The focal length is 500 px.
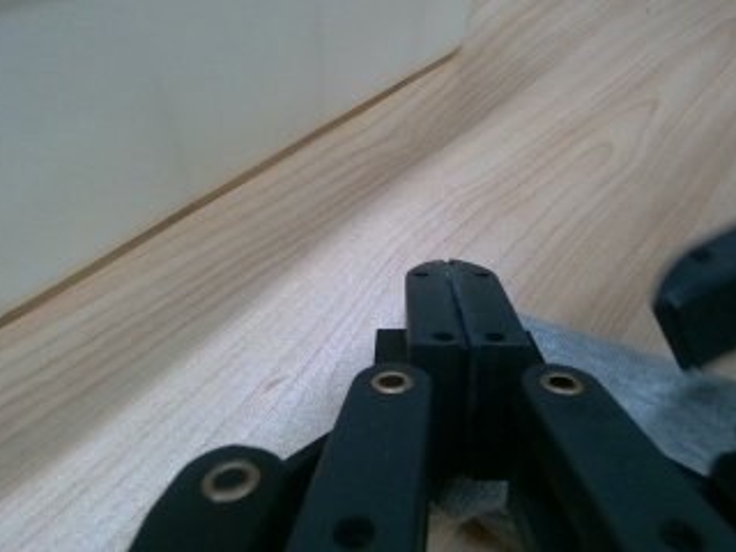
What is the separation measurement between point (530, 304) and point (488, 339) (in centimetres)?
6.9

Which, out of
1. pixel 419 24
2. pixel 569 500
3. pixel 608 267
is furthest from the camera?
pixel 419 24

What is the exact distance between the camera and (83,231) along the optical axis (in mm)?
136

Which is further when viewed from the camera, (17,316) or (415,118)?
(415,118)

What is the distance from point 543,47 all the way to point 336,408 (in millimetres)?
221

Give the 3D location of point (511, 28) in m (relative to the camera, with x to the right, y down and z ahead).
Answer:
(0.078, -0.134, 0.264)

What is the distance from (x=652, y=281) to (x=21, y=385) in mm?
176

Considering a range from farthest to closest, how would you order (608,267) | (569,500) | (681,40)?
(681,40) > (608,267) > (569,500)

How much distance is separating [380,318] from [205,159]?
0.072 metres

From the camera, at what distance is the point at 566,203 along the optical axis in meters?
0.173

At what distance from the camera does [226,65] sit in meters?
0.141

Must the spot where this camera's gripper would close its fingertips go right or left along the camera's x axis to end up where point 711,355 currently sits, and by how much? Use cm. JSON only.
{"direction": "right", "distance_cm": 4.6}

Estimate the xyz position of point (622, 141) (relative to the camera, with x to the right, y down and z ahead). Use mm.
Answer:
(105, -55, 199)

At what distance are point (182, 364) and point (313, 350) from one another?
0.033 meters

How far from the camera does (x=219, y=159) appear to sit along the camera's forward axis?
15.9 centimetres

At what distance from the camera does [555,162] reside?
0.618 ft

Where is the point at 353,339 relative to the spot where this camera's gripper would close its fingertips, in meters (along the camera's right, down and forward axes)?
(-0.020, 0.009, 0.023)

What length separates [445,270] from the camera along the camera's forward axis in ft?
0.363

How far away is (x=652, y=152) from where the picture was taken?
7.66 inches

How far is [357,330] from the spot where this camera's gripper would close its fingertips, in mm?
32

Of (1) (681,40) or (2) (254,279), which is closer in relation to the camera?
(2) (254,279)

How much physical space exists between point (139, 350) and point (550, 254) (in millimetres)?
123

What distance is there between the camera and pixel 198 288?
146 mm

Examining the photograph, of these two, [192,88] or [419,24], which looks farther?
[419,24]

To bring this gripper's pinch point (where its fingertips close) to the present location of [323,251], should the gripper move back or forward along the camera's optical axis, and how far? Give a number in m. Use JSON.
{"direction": "forward", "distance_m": 0.043}

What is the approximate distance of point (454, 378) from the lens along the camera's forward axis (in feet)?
0.259

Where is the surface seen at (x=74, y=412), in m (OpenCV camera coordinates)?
(-0.069, 0.032, 0.121)
